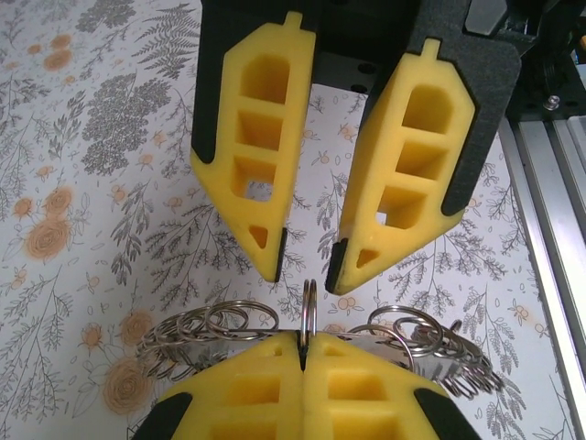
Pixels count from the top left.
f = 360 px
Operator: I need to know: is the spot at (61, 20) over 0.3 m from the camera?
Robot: Yep
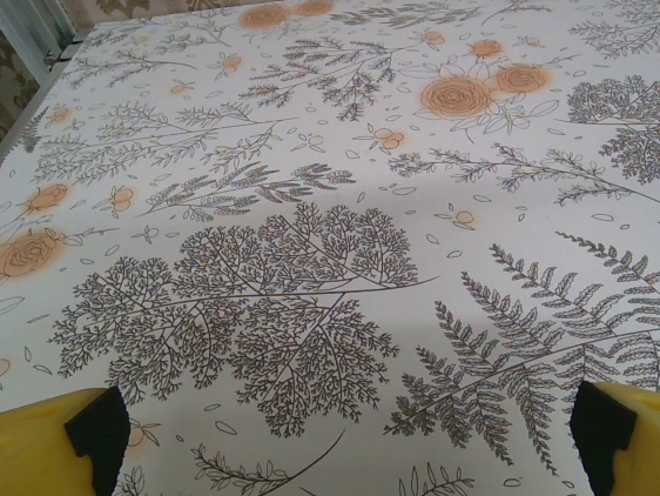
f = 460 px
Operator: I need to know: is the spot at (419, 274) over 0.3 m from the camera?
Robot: Nope
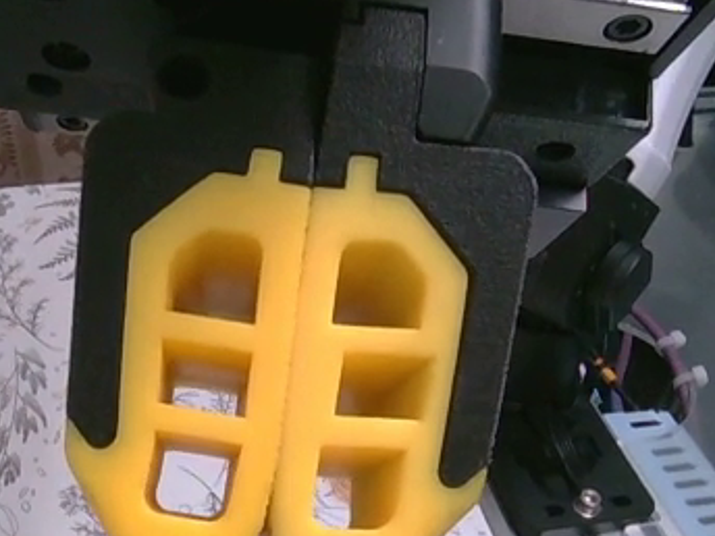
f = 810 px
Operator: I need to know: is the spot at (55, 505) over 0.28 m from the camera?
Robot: Yep
